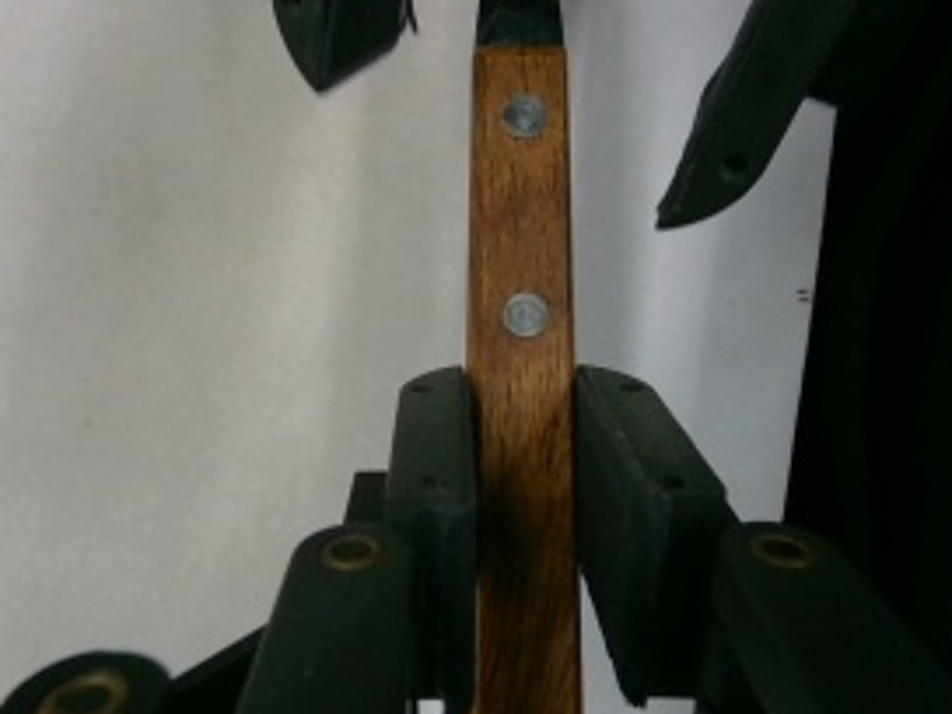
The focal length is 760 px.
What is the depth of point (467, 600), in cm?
7.1
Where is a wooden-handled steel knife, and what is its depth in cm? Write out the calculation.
Position in the image: (523, 414)
Edges: (467, 367), (572, 367)
Span in the image = 572 - 467 = 105 px
True span: about 1.2 cm
Distance from the camera = focal length * true span / span in the image = 760 * 1.2 / 105 = 8.7 cm
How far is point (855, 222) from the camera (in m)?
0.167
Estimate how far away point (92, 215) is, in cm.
16.6
